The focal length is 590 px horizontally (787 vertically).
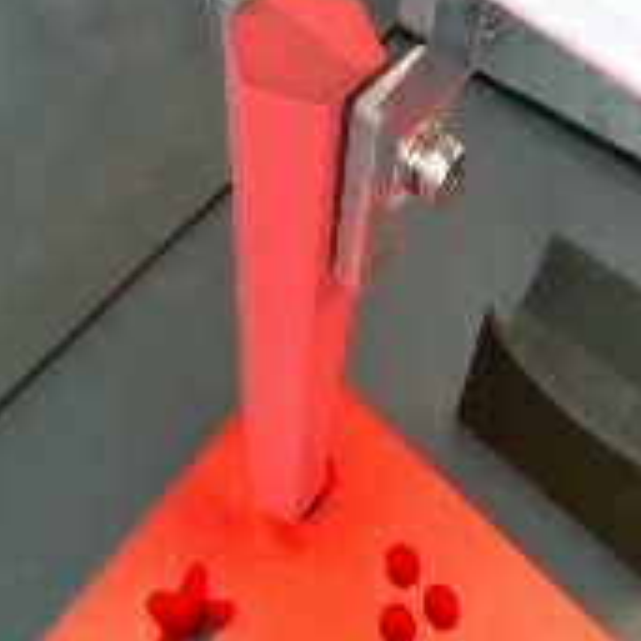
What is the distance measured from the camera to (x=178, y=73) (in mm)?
410

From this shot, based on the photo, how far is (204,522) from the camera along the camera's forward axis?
10.49 inches

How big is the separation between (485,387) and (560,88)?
24.1 centimetres

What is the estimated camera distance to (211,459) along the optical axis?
282 mm

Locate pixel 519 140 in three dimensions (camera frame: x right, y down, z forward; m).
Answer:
(0.154, -0.106, 0.471)

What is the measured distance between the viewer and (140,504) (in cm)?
32.2

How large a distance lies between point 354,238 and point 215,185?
30.7 cm

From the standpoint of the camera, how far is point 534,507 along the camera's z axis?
32.8 centimetres

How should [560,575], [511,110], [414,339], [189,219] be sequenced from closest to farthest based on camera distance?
[560,575] → [414,339] → [189,219] → [511,110]

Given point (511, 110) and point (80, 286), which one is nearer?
point (80, 286)

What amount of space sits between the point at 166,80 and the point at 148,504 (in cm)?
22.1

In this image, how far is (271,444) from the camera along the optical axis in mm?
215

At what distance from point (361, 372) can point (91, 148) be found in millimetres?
207

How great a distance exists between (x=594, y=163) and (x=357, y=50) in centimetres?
39.1

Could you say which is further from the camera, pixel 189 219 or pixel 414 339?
pixel 189 219

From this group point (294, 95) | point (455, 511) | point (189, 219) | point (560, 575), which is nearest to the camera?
point (294, 95)

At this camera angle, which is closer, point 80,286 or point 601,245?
point 80,286

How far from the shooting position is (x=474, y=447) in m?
0.345

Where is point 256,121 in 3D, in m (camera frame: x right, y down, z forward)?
(-0.014, -0.032, 0.127)

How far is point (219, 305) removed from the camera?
38.9 cm

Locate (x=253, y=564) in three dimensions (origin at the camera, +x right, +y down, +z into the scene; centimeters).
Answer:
(-3.0, 8.1, 25.8)

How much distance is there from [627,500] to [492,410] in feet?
0.230

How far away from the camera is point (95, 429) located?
34.3 cm
